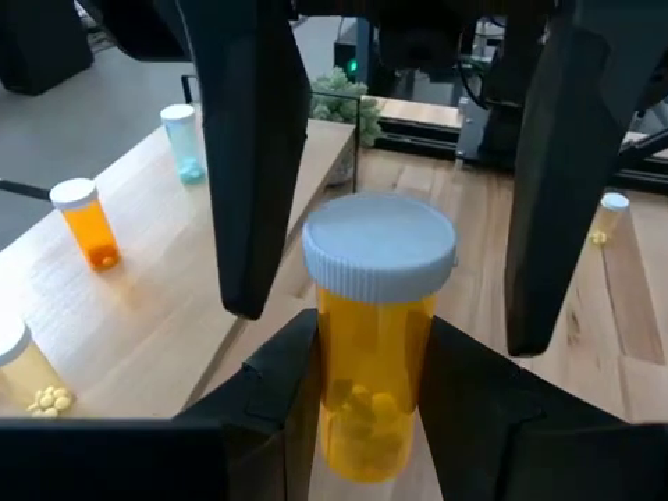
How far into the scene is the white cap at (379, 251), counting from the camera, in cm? 8.0 cm
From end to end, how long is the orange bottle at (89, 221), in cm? 6.5 cm
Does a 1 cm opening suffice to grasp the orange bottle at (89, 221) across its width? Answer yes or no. No
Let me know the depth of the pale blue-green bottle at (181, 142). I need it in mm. 369 mm
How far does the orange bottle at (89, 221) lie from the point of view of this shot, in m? 0.288 m
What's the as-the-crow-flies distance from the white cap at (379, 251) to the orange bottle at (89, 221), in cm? 26.6 cm
